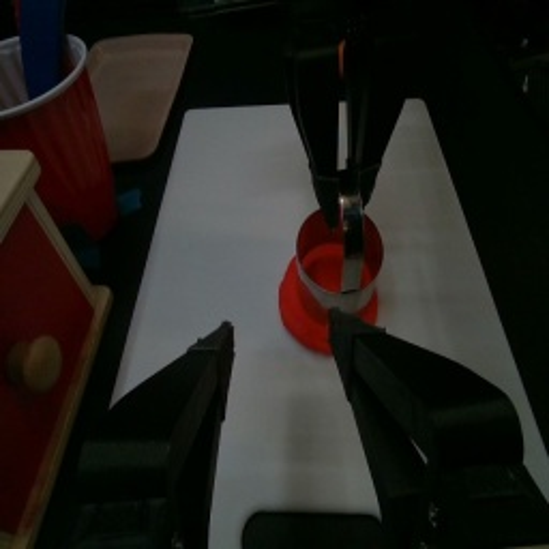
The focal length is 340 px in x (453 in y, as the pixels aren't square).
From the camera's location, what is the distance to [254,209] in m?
0.30

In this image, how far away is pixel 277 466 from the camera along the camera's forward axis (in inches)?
7.74

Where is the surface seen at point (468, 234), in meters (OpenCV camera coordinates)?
(0.155, -0.024, 0.265)

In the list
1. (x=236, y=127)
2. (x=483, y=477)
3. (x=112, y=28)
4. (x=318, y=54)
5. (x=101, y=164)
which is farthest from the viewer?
(x=112, y=28)

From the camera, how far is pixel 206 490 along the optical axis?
10.3 centimetres

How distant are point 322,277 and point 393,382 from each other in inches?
5.20

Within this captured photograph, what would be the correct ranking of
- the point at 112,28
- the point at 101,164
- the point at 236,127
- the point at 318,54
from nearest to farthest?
the point at 318,54 → the point at 101,164 → the point at 236,127 → the point at 112,28

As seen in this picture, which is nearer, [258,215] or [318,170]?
[318,170]

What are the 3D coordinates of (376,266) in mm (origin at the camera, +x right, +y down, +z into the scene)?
(64, -4, 210)

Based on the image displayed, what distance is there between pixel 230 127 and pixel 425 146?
0.650 ft

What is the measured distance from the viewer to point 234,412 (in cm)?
21.4

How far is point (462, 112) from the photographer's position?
1.114 ft

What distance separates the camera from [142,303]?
0.855ft

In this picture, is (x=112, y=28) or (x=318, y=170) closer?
(x=318, y=170)

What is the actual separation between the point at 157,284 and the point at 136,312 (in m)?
0.02

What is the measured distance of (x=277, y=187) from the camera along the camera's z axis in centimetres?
30.9

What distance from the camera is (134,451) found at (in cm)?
7.1

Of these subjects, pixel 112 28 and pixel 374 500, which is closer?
pixel 374 500

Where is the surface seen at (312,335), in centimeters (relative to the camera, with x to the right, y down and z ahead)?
(2.5, 3.0, 22.2)

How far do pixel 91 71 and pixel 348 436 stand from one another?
0.46m

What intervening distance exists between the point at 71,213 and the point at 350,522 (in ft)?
0.84

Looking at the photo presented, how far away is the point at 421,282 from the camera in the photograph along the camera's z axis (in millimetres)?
248

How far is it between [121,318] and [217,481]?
123 mm
